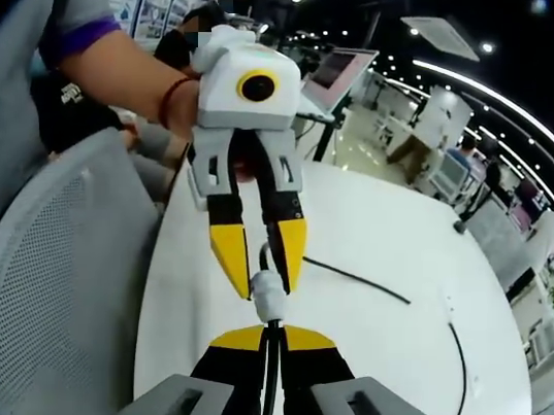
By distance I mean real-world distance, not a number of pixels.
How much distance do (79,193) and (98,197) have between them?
31 millimetres

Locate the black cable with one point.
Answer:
(268, 405)

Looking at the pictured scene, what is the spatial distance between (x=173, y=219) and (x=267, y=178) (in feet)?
0.741

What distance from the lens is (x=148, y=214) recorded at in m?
0.307

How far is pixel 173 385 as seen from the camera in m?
0.043

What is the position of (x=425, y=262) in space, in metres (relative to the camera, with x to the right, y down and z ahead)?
(0.385, 0.132, 0.456)

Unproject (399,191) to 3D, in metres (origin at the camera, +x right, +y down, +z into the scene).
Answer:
(0.468, -0.069, 0.742)

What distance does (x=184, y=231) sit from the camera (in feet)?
1.054

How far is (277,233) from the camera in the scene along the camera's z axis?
16.4 centimetres

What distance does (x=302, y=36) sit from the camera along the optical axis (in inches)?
172.82

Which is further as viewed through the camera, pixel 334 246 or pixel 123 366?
pixel 334 246

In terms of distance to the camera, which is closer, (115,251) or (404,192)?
(115,251)

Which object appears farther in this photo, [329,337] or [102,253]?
[329,337]

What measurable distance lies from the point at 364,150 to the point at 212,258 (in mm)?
4223

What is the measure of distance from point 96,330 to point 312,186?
51.5 centimetres

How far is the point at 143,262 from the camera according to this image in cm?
26.9

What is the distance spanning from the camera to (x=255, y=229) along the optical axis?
37.3 centimetres

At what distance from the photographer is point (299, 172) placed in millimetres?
185
